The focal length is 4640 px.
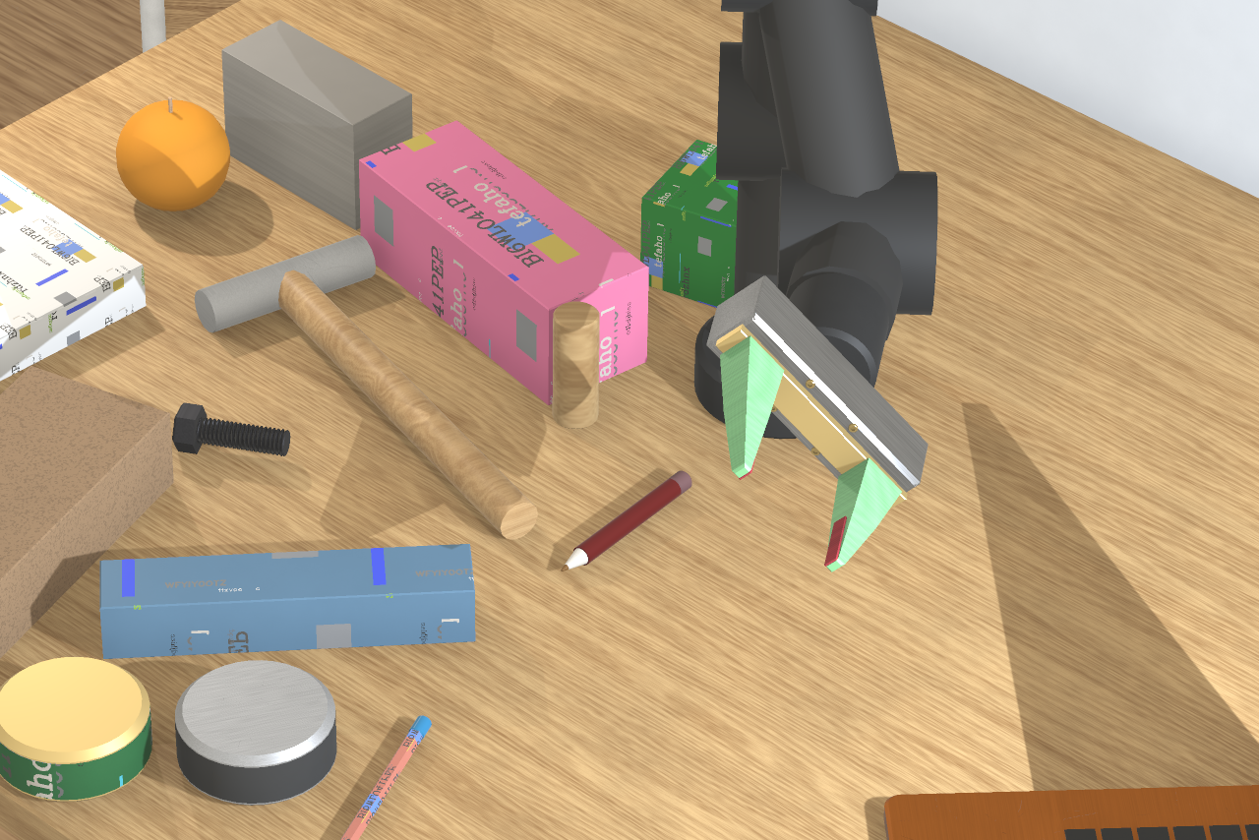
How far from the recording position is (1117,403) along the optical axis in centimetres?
273.6

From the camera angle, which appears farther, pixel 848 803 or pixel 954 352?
pixel 954 352

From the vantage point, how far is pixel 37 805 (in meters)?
2.44

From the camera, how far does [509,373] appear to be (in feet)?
9.02

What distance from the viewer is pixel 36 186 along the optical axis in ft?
9.51

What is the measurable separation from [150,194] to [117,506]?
0.31 m

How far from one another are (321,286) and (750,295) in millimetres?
477

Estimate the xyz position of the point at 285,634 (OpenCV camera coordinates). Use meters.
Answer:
(-0.188, 0.118, 2.538)

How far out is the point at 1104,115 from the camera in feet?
9.74

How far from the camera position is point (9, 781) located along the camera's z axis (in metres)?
2.45

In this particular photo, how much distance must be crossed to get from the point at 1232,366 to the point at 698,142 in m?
0.35

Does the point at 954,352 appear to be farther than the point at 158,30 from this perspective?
No

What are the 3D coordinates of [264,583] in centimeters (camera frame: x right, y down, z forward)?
(-20.0, 8.9, 253.3)

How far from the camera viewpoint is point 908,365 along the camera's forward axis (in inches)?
108.79

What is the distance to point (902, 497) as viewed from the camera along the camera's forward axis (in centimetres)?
241.0

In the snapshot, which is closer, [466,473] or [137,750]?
[137,750]

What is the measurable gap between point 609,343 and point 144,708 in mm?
419
